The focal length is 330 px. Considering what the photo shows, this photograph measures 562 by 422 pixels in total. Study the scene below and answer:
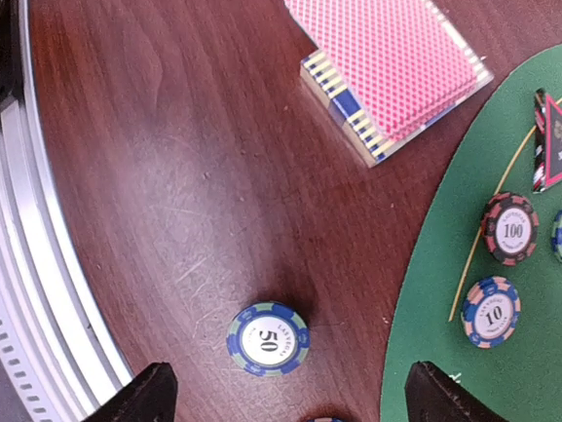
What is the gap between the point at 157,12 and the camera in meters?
0.179

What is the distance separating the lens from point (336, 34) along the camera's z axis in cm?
13.8

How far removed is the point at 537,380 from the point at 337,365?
15.5cm

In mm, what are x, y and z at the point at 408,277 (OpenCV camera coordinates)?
(70, 37, 171)

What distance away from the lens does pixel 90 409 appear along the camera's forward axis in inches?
7.13

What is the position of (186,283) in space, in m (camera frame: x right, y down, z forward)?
(-0.053, 0.041, 0.179)

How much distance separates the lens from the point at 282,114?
6.90 inches

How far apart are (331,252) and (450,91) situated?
0.103 metres

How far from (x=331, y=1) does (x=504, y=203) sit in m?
0.142

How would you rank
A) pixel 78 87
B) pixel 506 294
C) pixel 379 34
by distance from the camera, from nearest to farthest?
pixel 379 34
pixel 506 294
pixel 78 87

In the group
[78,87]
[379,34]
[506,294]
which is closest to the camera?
[379,34]

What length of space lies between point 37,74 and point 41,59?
0.039 feet

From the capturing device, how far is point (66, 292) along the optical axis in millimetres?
182

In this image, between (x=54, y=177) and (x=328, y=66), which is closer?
(x=328, y=66)

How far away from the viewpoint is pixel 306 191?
0.175m

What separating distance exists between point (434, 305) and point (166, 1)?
9.92 inches

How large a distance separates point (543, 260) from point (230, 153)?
20.8 centimetres

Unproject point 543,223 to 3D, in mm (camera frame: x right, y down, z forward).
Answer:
(168, 8, 165)

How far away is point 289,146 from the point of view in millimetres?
175

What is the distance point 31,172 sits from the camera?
0.183m

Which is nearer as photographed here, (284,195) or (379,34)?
(379,34)

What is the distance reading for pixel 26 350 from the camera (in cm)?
18.2

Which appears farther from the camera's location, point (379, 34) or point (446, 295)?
point (446, 295)
